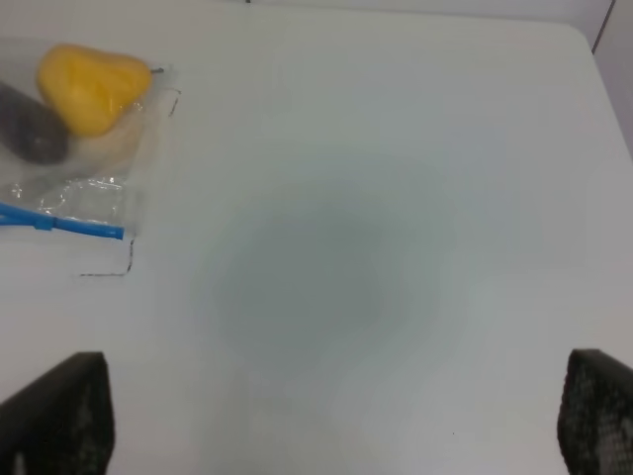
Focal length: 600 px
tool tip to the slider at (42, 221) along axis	32.6 cm
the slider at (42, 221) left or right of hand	left
